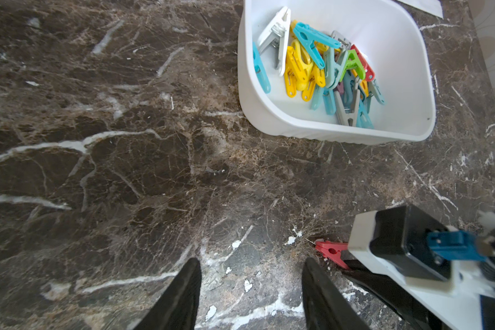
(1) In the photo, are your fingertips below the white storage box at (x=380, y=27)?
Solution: Yes.
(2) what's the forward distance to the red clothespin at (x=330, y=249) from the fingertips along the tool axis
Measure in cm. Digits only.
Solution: 8.9
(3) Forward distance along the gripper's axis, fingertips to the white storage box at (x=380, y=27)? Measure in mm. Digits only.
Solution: 238
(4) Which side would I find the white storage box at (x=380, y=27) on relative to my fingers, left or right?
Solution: right
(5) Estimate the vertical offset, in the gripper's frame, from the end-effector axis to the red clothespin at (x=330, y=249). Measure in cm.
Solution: 9.4 down
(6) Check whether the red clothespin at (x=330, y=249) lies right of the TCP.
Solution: Yes.
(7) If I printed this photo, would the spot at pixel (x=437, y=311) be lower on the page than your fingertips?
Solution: Yes.
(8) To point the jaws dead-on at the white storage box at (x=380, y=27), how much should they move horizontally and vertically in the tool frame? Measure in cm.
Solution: 17.5 to the right, then 12.7 up
